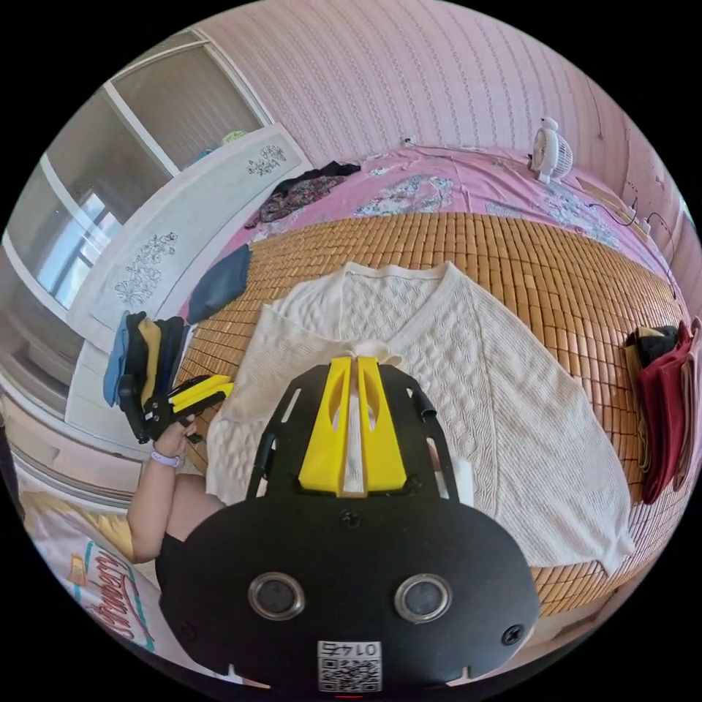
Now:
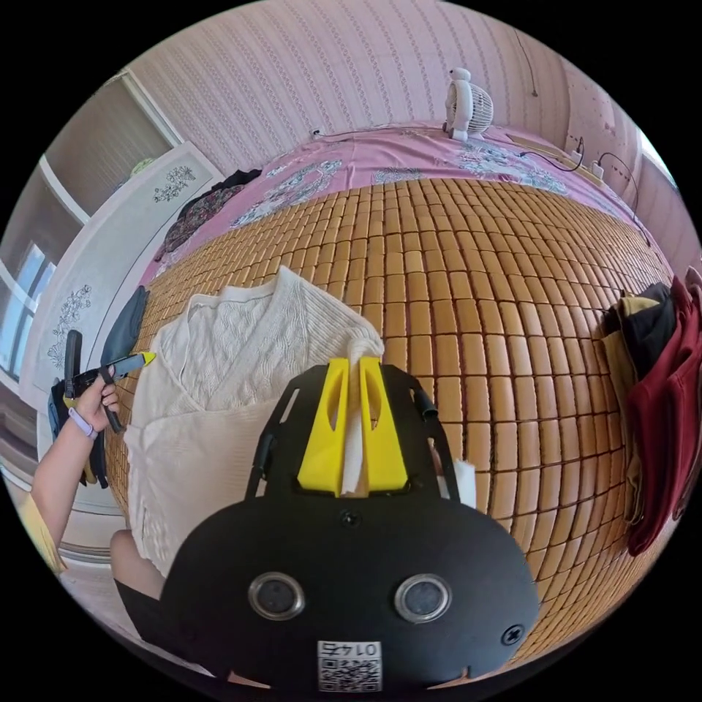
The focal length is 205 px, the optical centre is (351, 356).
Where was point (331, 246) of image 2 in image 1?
[474, 257]
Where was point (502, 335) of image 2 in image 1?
[574, 334]
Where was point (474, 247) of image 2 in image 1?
[561, 281]
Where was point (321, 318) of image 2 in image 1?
[482, 303]
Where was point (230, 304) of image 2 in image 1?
[397, 278]
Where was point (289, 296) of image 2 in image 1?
[456, 283]
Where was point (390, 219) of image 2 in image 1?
[511, 247]
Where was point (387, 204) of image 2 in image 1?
[505, 235]
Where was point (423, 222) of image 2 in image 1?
[532, 256]
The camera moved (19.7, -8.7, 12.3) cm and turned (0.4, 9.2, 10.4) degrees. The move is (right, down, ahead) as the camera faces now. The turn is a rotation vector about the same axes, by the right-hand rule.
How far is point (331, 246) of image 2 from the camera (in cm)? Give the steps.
In image 1: (474, 257)
Lens distortion: too large to triangulate
Estimated depth ≈ 29.3 cm
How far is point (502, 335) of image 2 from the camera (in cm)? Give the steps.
In image 1: (574, 334)
Lens distortion: too large to triangulate
Estimated depth ≈ 17.4 cm
